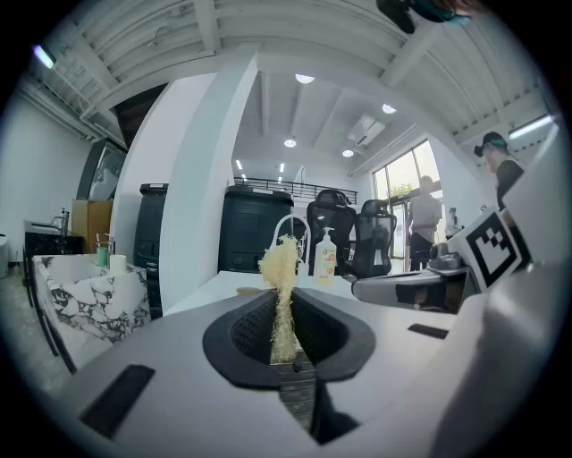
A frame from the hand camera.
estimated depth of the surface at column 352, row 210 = 1.15 m.
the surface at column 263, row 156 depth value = 5.89 m.
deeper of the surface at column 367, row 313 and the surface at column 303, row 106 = The surface at column 303, row 106.
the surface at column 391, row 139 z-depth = 3.93 m.
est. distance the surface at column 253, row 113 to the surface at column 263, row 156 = 1.95 m.
